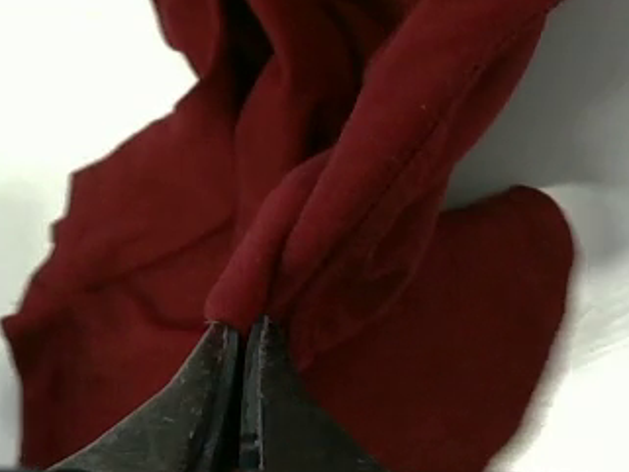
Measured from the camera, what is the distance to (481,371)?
278mm

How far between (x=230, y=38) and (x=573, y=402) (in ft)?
0.638

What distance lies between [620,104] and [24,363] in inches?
13.60

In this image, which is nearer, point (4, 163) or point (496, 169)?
point (496, 169)

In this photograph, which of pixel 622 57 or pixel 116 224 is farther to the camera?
pixel 116 224

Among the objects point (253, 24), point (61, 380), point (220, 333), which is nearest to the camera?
point (220, 333)

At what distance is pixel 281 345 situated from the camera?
131 millimetres

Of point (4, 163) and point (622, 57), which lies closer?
point (622, 57)

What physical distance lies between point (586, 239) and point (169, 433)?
221 mm

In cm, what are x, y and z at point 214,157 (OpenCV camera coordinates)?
(-4.3, -3.4, 33.1)

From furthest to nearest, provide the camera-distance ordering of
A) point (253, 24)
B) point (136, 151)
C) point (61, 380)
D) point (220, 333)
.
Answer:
1. point (61, 380)
2. point (136, 151)
3. point (253, 24)
4. point (220, 333)

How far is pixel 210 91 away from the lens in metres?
0.325

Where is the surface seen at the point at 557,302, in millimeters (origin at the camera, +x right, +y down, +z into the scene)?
(86, 24, 278)

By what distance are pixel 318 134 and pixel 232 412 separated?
18.5 cm

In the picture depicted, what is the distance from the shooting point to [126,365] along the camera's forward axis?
395 mm

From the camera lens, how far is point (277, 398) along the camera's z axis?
0.336 ft

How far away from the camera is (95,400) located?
0.414 m

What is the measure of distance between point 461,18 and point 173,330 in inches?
9.31

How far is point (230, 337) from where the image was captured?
13.3cm

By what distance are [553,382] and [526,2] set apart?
0.152 meters

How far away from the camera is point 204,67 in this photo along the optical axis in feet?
1.069

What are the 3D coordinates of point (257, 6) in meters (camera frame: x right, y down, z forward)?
(-0.020, -0.081, 0.272)

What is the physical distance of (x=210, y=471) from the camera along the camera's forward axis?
0.082 metres
